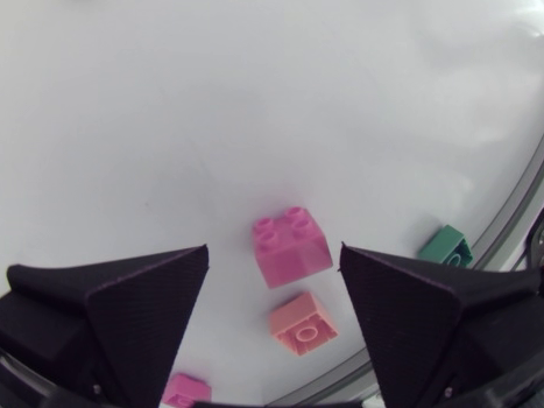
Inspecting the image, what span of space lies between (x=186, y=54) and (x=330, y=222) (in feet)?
0.377

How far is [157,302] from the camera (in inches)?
2.71

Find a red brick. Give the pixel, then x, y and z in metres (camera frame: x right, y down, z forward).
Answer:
(292, 245), at (0.009, 0.018, 0.110)

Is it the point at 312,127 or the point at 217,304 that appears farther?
the point at 217,304

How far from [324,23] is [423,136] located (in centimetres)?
8.6

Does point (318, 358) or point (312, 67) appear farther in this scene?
point (318, 358)

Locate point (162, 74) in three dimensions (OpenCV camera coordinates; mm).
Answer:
(-53, -61, 107)

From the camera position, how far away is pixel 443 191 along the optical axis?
0.149m

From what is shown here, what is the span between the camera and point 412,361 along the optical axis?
56 mm

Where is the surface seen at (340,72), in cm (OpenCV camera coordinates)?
(3.5, -6.5, 11.7)

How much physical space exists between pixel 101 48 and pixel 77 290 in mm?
121

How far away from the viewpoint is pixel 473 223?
0.164 metres

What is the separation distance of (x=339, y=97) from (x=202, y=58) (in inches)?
2.76

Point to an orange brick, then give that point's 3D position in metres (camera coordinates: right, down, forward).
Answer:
(303,322), at (0.018, 0.071, 0.145)

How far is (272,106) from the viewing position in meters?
0.120

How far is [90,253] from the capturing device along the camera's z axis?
134 mm

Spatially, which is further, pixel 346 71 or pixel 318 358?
pixel 318 358

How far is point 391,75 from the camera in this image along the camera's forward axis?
12.0cm

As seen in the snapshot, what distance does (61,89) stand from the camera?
0.328 feet

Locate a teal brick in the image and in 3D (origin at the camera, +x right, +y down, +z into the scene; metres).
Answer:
(446, 245), at (0.113, 0.029, 0.143)
